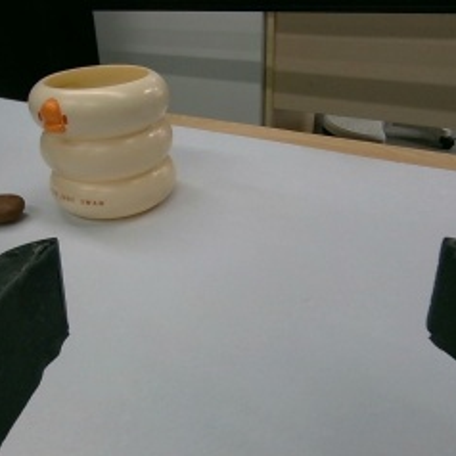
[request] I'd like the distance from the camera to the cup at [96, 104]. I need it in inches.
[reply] Looks like 10.7 in.
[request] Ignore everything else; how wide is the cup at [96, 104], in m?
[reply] I'd estimate 0.095 m.
